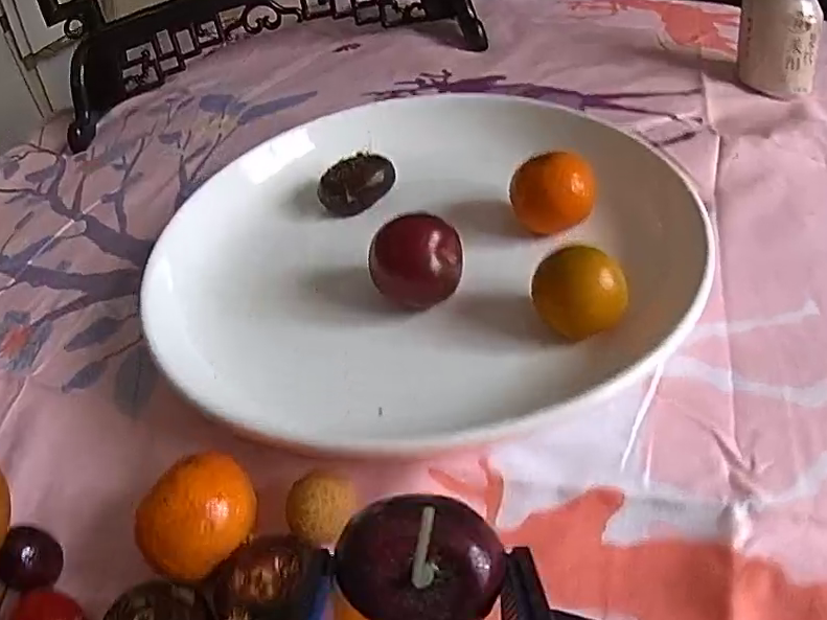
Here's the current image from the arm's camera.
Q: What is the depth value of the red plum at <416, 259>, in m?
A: around 0.25 meters
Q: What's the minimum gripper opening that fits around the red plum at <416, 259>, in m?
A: around 0.04 meters
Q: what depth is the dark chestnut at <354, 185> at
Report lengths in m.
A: around 0.31 meters
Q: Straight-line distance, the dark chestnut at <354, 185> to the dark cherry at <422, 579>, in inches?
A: around 10 inches
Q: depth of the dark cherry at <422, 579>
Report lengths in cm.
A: around 11 centimeters
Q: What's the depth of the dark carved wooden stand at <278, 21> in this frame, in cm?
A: around 52 centimeters
